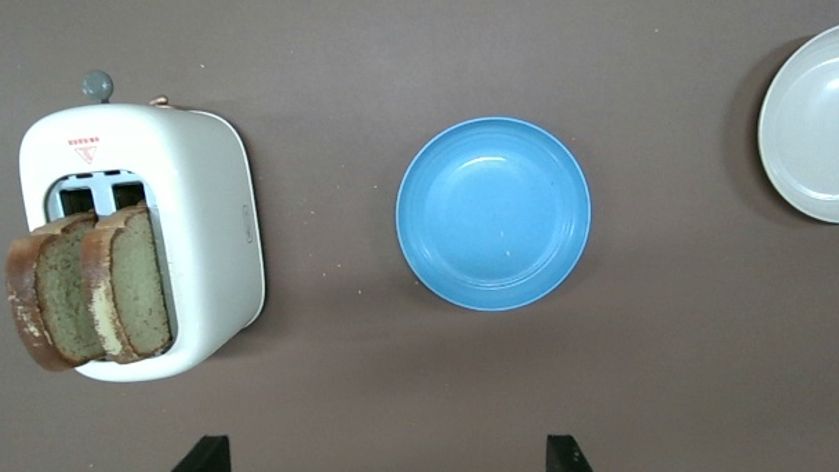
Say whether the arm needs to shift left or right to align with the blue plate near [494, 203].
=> right
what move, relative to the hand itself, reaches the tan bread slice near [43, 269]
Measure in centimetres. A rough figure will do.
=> left: 25, up: 3, forward: 19
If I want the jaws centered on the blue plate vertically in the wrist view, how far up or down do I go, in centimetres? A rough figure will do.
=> up: 7
